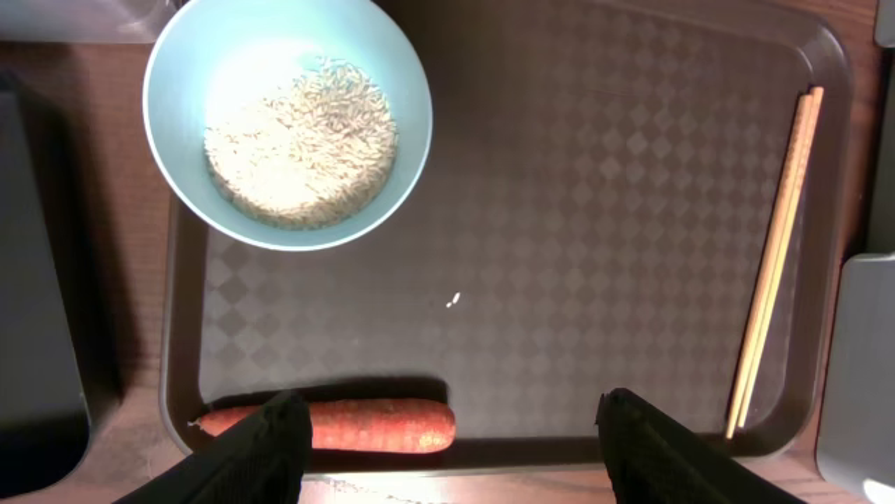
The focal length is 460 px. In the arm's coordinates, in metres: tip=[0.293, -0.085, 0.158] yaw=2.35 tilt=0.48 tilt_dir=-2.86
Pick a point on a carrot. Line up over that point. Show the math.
Carrot: pixel (396, 426)
Where the gripper would land: (377, 302)
Error right in the image ≈ 0.008 m
Error up in the image ≈ -0.061 m
Image right, in the arm's axes = (cos(yaw), sin(yaw)) = (cos(2.35), sin(2.35)) = (-0.703, 0.711)
Image up, in the arm's axes = (-sin(yaw), cos(yaw)) = (-0.711, -0.703)
Move = error right · image right + error up · image up = 0.008 · (-0.703, 0.711) + (-0.061) · (-0.711, -0.703) = (0.038, 0.049) m
New position = tip + move = (0.293, -0.085) + (0.038, 0.049) = (0.331, -0.036) m
Length of the move = √(0.038² + 0.049²) = 0.062 m
Lined up to begin with (within 0.02 m)? 0.062 ≥ 0.02, so no
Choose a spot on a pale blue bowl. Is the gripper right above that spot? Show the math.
Pale blue bowl: pixel (234, 42)
Where the gripper would land: (377, 302)
Error right in the image ≈ -0.070 m
Error up in the image ≈ 0.128 m
Image right, in the arm's axes = (cos(yaw), sin(yaw)) = (cos(2.35), sin(2.35)) = (-0.703, 0.711)
Image up, in the arm's axes = (-sin(yaw), cos(yaw)) = (-0.711, -0.703)
Move = error right · image right + error up · image up = -0.070 · (-0.703, 0.711) + 0.128 · (-0.711, -0.703) = (-0.042, -0.140) m
New position = tip + move = (0.293, -0.085) + (-0.042, -0.140) = (0.251, -0.225) m
Length of the move = √((-0.042)² + (-0.140)²) = 0.146 m
Lined up (within 0.02 m)? 0.146 ≥ 0.02, so no
